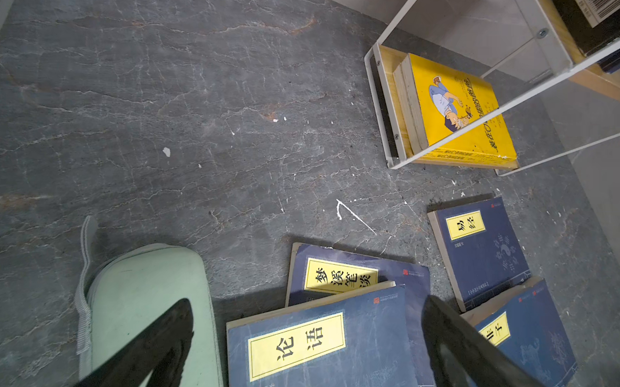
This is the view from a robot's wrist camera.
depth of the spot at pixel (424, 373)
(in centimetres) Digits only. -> 27.5
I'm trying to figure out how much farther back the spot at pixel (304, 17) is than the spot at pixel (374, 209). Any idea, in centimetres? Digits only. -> 6.0
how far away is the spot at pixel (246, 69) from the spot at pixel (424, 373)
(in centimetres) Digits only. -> 40.4
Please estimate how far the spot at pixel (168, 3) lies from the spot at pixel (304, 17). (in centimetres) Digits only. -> 20.3
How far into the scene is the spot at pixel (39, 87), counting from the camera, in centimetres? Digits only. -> 21.2
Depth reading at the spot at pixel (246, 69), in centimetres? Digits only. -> 30.8
